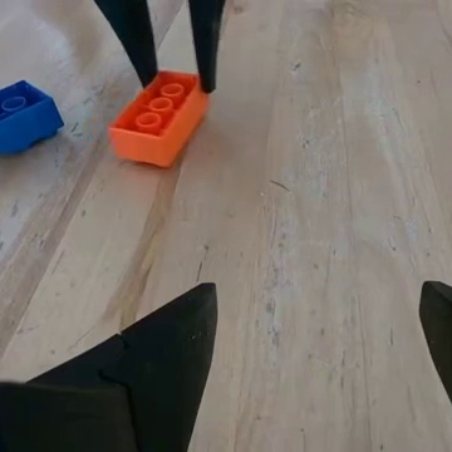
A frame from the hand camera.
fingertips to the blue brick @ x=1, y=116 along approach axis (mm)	134
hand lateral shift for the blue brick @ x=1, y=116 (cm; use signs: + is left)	16.3
